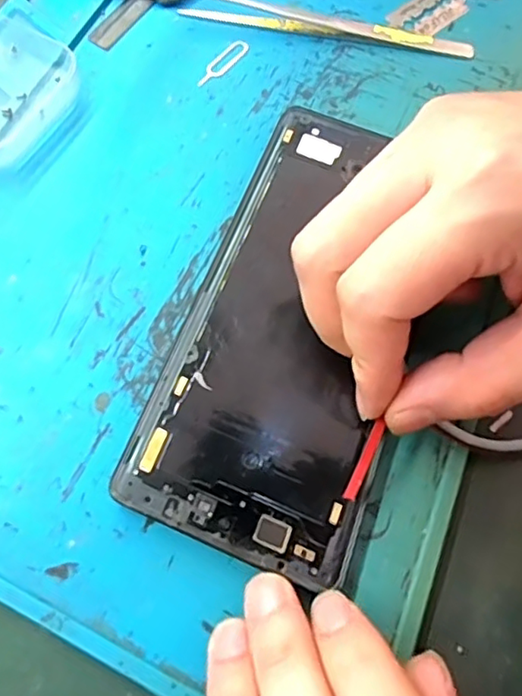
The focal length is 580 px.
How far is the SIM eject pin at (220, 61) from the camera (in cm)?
26.0
